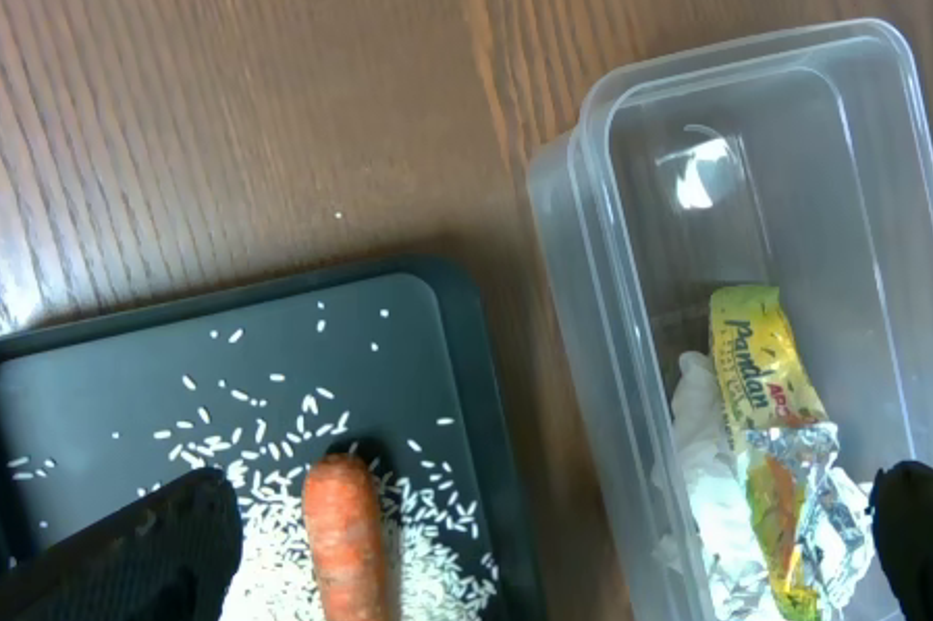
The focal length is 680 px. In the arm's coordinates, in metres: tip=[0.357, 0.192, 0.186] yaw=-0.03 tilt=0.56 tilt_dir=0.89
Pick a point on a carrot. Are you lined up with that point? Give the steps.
Carrot: at (341, 509)
Going straight down, the gripper lands at: (378, 336)
Gap right in the picture ≈ -0.016 m
Gap up in the picture ≈ -0.061 m
Picture right, in the arm's axes = (cos(yaw), sin(yaw)) = (cos(-0.03), sin(-0.03)) = (1.000, -0.030)
Picture up, in the arm's axes = (-sin(yaw), cos(yaw)) = (0.030, 1.000)
Move = gap right · picture right + gap up · picture up = -0.016 · (1.000, -0.030) + (-0.061) · (0.030, 1.000) = (-0.018, -0.061) m
New position = tip + move = (0.357, 0.192) + (-0.018, -0.061) = (0.339, 0.131) m
Length of the move = √((-0.018)² + (-0.061)²) = 0.064 m
Lined up (within 0.02 m)? 0.064 ≥ 0.02, so no
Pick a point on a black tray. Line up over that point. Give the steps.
Black tray: at (32, 395)
Going straight down, the gripper lands at: (378, 336)
Gap right in the picture ≈ -0.122 m
Gap up in the picture ≈ -0.018 m
Picture right, in the arm's axes = (cos(yaw), sin(yaw)) = (cos(-0.03), sin(-0.03)) = (1.000, -0.030)
Picture up, in the arm's axes = (-sin(yaw), cos(yaw)) = (0.030, 1.000)
Move = gap right · picture right + gap up · picture up = -0.122 · (1.000, -0.030) + (-0.018) · (0.030, 1.000) = (-0.123, -0.014) m
New position = tip + move = (0.357, 0.192) + (-0.123, -0.014) = (0.234, 0.178) m
Length of the move = √((-0.123)² + (-0.014)²) = 0.124 m
Lined up already (within 0.02 m)? 0.124 ≥ 0.02, so no
